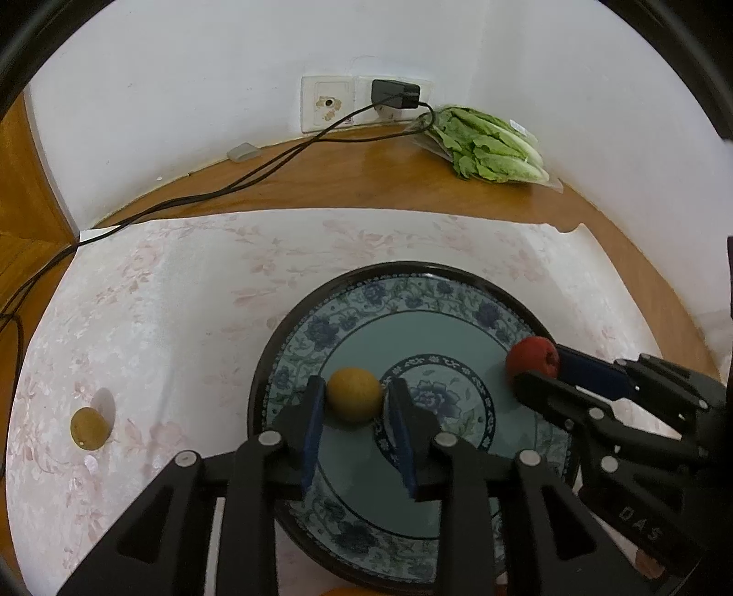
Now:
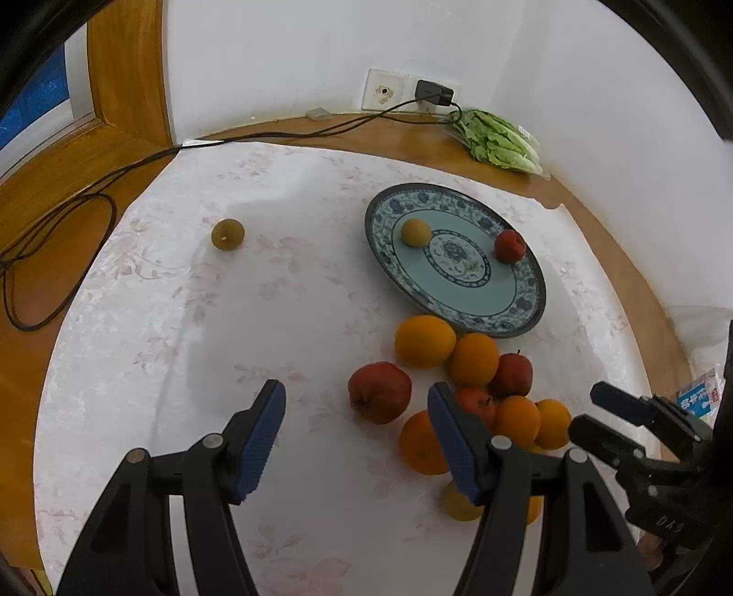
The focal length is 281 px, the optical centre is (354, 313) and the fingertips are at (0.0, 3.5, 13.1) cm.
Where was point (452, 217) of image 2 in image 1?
[429, 317]
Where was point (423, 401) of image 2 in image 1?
out of view
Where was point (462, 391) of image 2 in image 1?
out of view
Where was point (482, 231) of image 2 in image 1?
[483, 333]
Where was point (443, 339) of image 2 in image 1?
out of view
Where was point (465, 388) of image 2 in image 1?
out of view
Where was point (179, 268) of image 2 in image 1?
[64, 465]
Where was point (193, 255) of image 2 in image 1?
[71, 446]
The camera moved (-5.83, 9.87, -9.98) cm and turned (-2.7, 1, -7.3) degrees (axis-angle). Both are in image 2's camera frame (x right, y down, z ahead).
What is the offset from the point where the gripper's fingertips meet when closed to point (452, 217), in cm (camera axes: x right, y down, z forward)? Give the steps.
Same point in image 1: (429, 317)
Lens distortion: too large to triangulate
Depth ≈ 26.1 cm
Right of the camera ≈ 9.9 cm
Down from the camera ≈ -9.8 cm
Offset = (right, down, depth) − fingertips = (9.9, -9.8, 26.1) − (0.0, 3.5, 13.1) = (9.9, -13.3, 13.0) cm
Would the fingertips close on that exact spot? no
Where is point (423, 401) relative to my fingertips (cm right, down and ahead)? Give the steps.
Same point in image 1: out of view, so can't triangulate
Depth ≈ 16.1 cm
Right of the camera ≈ 4.2 cm
Down from the camera ≈ 5.3 cm
Offset = (right, down, depth) − fingertips = (4.2, 5.3, 16.1) − (0.0, 3.5, 13.1) = (4.2, 1.8, 3.0) cm
Would the fingertips close on that exact spot? no
